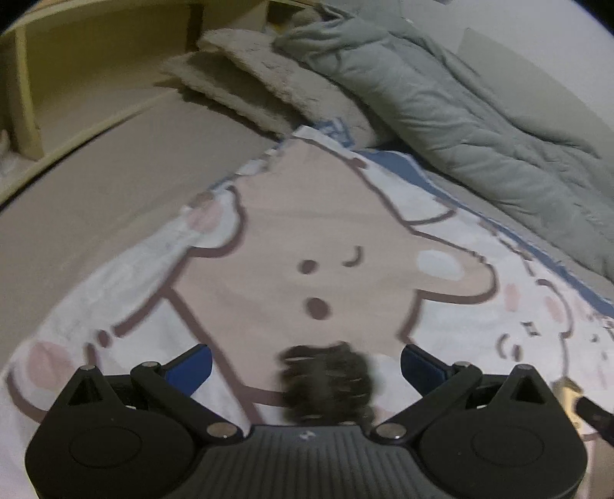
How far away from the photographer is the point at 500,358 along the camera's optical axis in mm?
249

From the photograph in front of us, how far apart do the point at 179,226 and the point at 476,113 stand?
67.5 centimetres

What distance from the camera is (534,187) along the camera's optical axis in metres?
0.454

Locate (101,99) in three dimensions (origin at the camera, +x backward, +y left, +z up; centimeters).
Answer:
(-45.0, 49.9, 43.9)

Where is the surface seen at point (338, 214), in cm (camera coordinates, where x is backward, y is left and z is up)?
(-33.9, -3.7, 7.9)

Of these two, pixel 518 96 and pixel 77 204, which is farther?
pixel 518 96

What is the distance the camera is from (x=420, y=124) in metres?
0.453

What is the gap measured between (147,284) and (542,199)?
716 millimetres

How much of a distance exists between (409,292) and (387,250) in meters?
0.060

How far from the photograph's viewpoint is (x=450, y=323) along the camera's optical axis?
0.271 metres

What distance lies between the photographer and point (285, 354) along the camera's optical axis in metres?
0.221

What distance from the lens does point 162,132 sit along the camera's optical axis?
0.410m

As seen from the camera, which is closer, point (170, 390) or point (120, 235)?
point (170, 390)

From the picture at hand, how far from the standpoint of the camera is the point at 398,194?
380mm

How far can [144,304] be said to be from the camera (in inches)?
8.23

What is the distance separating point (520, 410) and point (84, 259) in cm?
35.6

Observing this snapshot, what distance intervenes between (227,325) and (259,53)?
49.5 centimetres

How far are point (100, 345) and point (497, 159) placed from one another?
2.283 ft

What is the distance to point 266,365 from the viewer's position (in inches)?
8.38

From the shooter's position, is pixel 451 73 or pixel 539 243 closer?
pixel 539 243

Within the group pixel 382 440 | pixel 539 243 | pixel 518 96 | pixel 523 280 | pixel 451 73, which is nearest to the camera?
pixel 382 440

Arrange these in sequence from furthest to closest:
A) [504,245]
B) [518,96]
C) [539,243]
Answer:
[518,96] → [539,243] → [504,245]

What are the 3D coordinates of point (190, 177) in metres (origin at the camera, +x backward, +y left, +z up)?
(-0.359, 0.163, 0.145)
